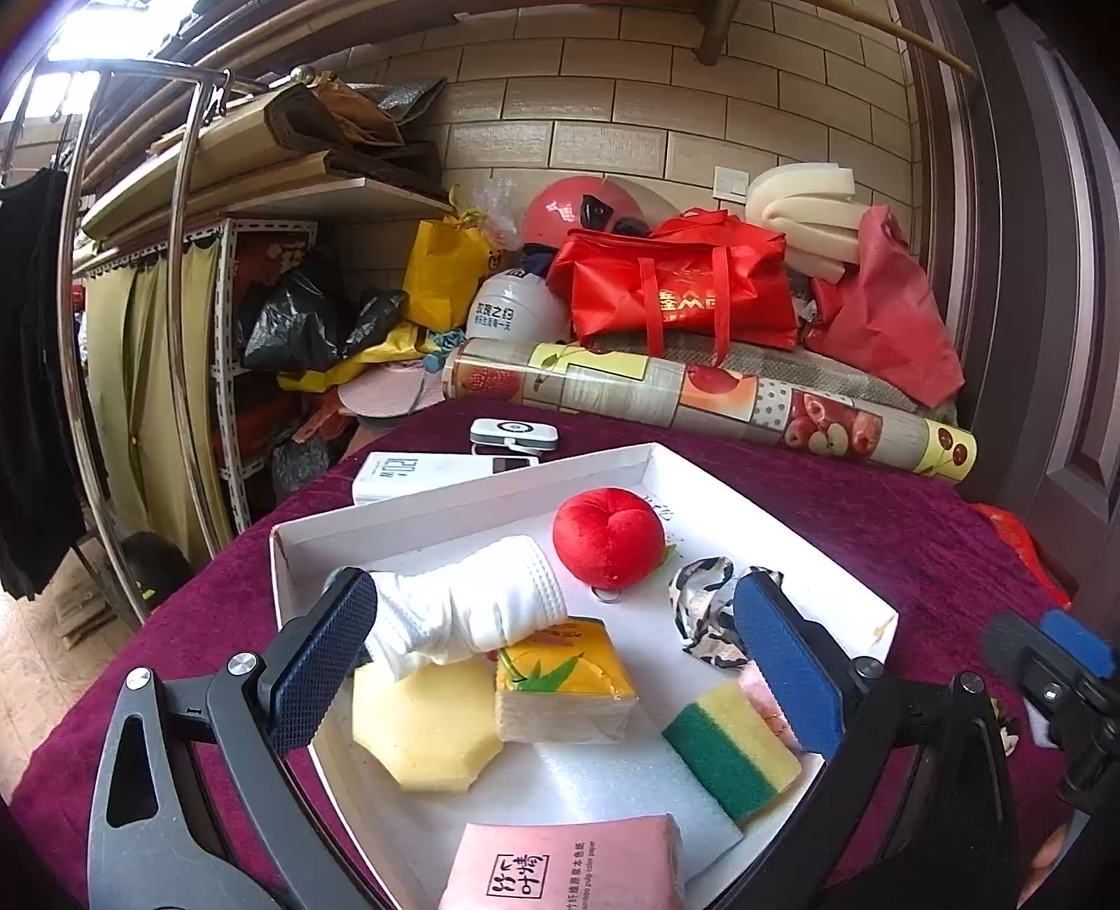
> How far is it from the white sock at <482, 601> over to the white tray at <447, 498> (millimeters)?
115 millimeters
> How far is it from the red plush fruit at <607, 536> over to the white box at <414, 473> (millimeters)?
165 millimeters
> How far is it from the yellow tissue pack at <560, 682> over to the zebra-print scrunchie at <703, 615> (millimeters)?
96 millimeters
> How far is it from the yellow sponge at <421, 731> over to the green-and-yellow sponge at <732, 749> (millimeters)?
120 millimeters
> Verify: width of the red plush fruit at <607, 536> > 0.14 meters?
No
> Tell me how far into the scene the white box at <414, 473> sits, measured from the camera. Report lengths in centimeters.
32.0 centimeters
